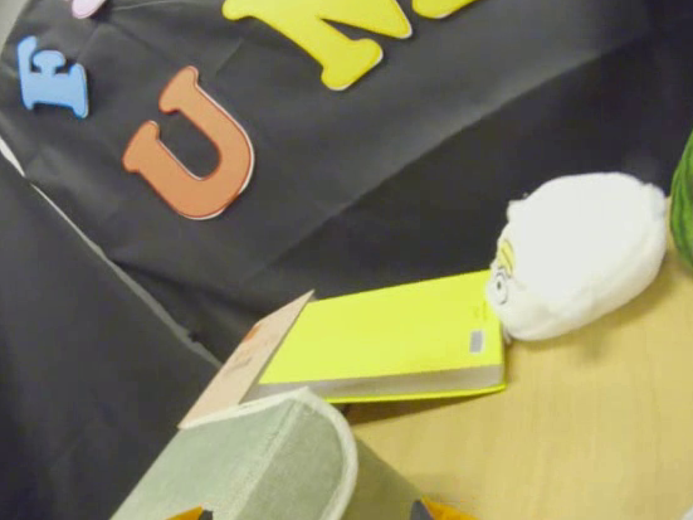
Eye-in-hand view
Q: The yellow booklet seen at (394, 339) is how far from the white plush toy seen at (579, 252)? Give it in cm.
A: Around 21.4cm.
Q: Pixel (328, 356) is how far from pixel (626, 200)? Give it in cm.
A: Around 35.4cm.
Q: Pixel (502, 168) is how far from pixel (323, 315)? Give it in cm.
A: Around 36.0cm.
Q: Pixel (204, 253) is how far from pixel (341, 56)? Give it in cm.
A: Around 53.9cm.
